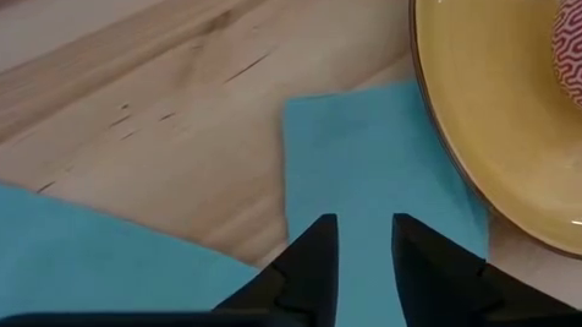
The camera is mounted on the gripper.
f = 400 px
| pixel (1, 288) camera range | 17 cm |
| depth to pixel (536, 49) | 23 cm |
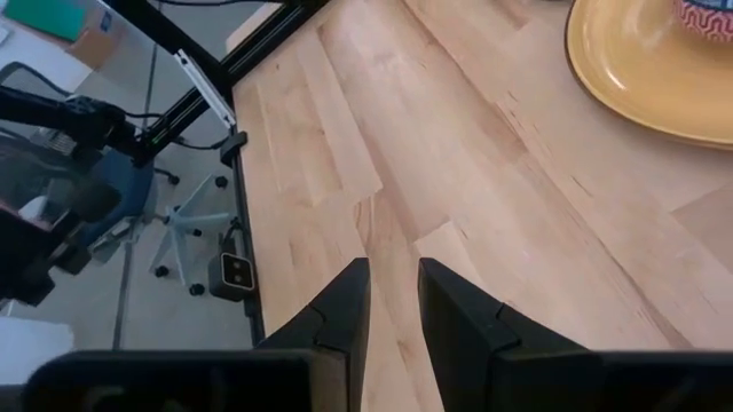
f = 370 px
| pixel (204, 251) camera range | 213 cm |
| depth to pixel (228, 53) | 75 cm |
